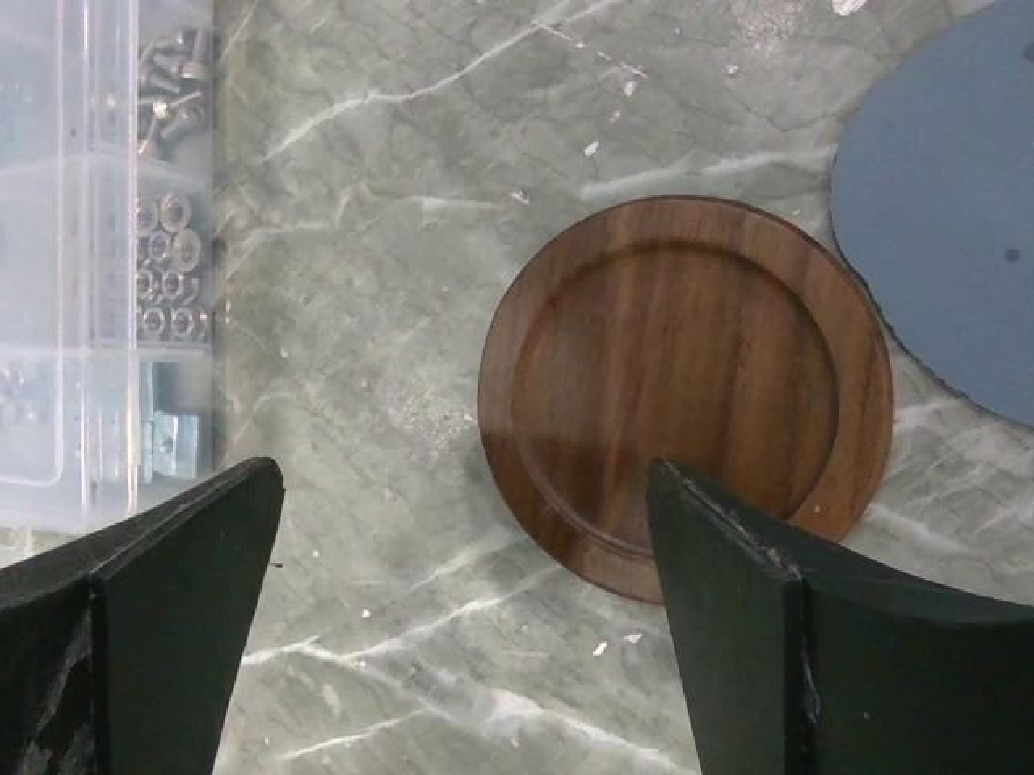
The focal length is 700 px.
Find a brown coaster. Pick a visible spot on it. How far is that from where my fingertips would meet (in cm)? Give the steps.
Where the fingertips would meet: at (462, 472), depth ≈ 14.9 cm
Brown coaster: at (689, 343), depth ≈ 15.2 cm
Forward = object depth − fingertip depth = 15.2 − 14.9 = 0.3 cm
Right of the fingertips ≈ 4.9 cm
Down from the fingertips ≈ -2.8 cm
Distance = √(forward² + right² + down²) = √(0.3² + 4.9² + (-2.8)²) = 5.7 cm
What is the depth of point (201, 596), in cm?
10.9
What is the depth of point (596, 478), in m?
0.161
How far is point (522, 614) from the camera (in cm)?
17.6
